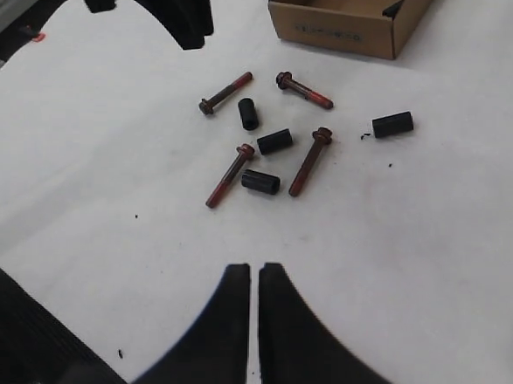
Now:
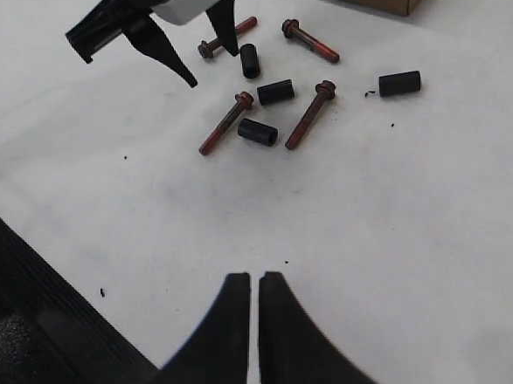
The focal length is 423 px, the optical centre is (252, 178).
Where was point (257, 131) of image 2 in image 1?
[260, 181]
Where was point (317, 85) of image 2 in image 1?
[314, 133]
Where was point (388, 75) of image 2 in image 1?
[381, 118]
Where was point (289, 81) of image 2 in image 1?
[287, 130]
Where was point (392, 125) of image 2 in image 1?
[390, 165]
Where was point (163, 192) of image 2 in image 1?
[174, 247]
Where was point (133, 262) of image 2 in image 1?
[148, 320]
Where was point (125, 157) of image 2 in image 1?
[136, 215]
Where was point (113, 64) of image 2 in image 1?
[120, 127]
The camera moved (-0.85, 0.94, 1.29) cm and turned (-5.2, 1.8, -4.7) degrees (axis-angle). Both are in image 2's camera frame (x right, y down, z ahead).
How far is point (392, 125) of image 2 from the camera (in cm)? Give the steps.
In image 1: (390, 165)
Lens distortion: small
Corrected for the turn = (390, 165) rotated by (5.2, -1.8, 4.7) degrees = (378, 138)
Parallax in x = 378 − 392 = -14 px
Pixels from centre = 378 − 252 = 126 px
Depth = (focal length × move right − pixels from centre × move ahead) ÷ parallax = (423 × (-0.85) − 126 × 1.29) ÷ (-14) = (-359.55 − 162.54) ÷ (-14) = -522.09 ÷ (-14) = 37.3 cm
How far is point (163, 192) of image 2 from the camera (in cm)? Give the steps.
In image 1: (174, 247)
Lens distortion: small
Corrected for the turn = (174, 247) rotated by (5.2, -1.8, 4.7) degrees = (157, 201)
Parallax in y = 201 − 192 = 9 px, too small to triangulate
Depth by eye ≈ 40.2 cm
